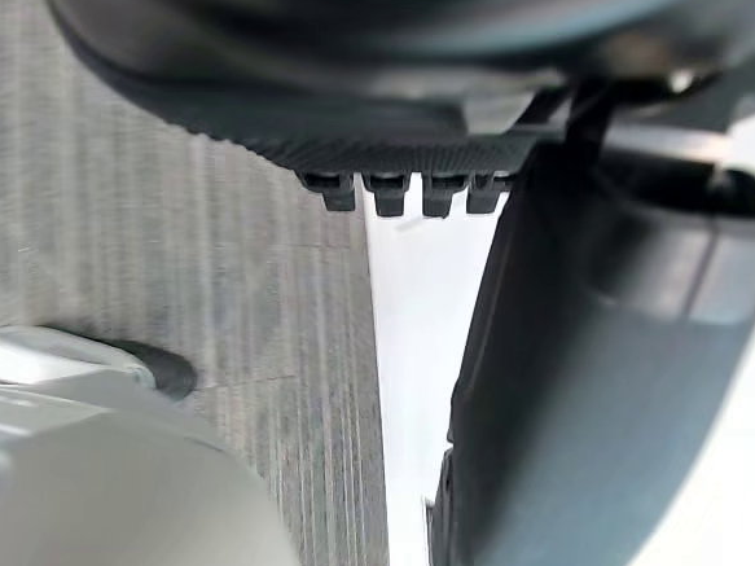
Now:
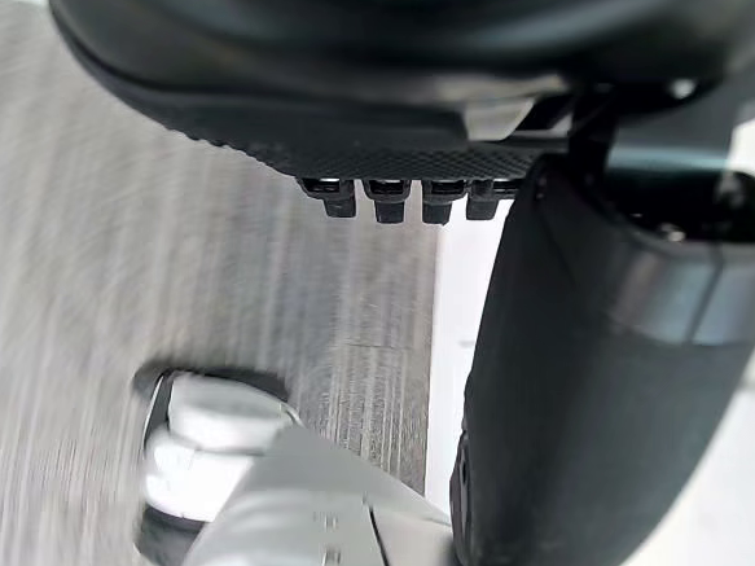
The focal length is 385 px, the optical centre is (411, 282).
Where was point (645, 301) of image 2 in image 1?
on the gripper
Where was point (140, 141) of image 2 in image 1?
[21, 31]
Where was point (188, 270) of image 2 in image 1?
[103, 172]
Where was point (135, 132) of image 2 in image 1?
[14, 21]
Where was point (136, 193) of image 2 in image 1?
[26, 88]
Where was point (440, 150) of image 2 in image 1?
on the gripper
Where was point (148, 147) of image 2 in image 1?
[31, 37]
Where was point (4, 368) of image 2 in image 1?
out of view
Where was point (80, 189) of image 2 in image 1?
out of view
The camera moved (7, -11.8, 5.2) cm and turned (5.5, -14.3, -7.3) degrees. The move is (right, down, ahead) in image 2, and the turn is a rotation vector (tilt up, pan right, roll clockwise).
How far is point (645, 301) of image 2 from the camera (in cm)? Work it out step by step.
In image 1: it moves with the camera, so can't triangulate
Depth ≈ 4.2 cm
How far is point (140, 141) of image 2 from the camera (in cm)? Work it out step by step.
In image 1: (21, 31)
Lens distortion: too large to triangulate
Depth ≈ 55.7 cm
